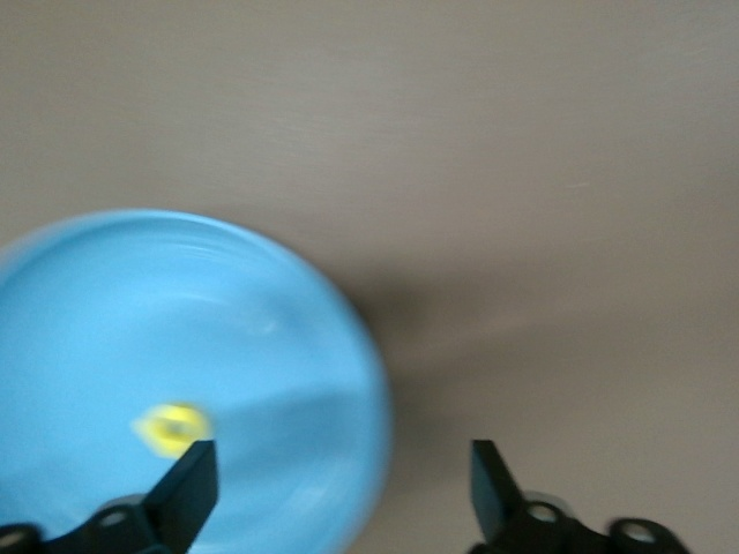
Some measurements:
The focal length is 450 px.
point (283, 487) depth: 0.23 metres.
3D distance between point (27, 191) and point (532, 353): 0.26 metres.
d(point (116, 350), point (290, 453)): 0.10 metres.
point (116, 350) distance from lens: 0.22 metres.
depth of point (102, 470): 0.22 metres.
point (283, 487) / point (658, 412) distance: 0.21 metres.
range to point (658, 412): 0.24 metres.
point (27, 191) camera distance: 0.21 metres.
